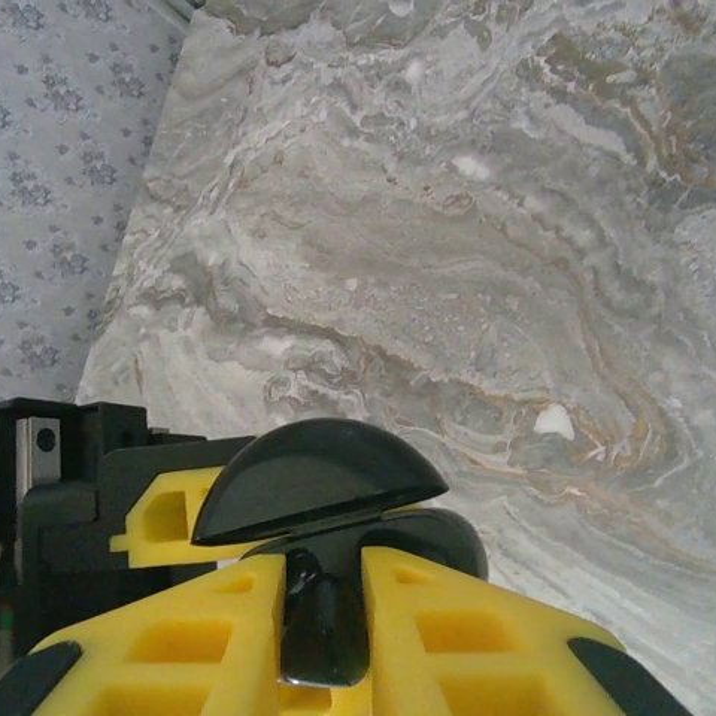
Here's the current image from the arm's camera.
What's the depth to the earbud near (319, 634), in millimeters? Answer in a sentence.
The earbud near (319, 634) is at a depth of 90 mm.
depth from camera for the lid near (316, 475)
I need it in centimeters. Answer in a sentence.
In camera coordinates, the lid near (316, 475) has a depth of 9.5 cm.
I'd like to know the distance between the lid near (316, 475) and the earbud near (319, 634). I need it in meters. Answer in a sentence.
distance from the lid near (316, 475) to the earbud near (319, 634) is roughly 0.025 m
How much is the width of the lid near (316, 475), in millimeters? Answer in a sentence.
The width of the lid near (316, 475) is 17 mm.
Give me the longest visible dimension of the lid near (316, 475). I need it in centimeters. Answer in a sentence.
Based on the photo, the length of the lid near (316, 475) is estimated at 3.8 cm.
